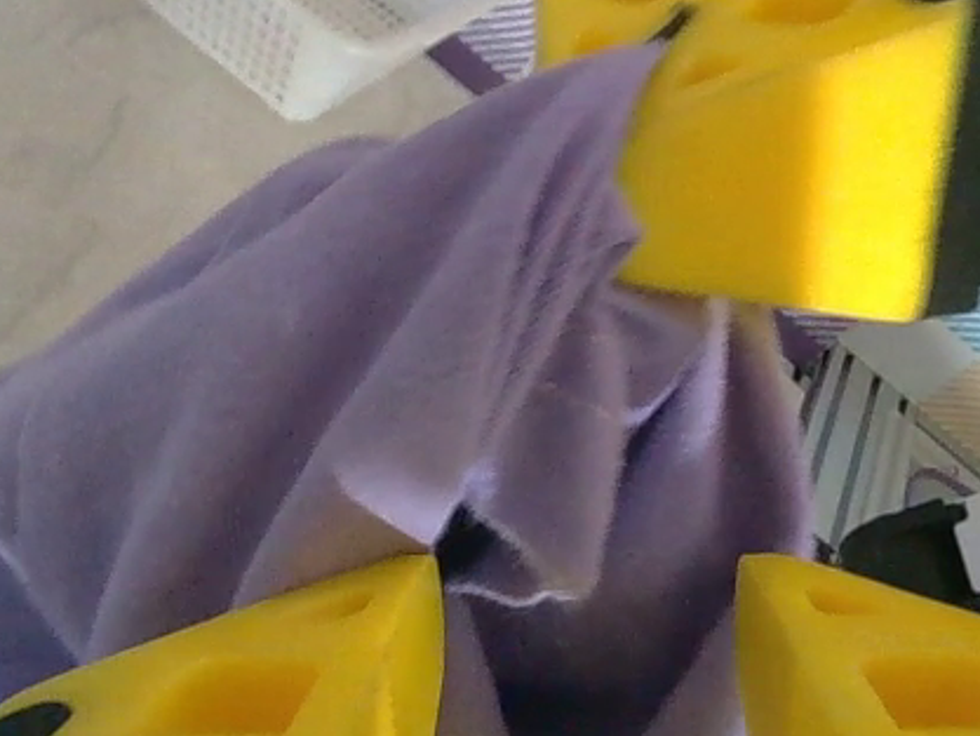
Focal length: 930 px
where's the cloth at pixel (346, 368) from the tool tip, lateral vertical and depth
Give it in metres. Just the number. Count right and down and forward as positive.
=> [-0.024, -0.021, +0.010]
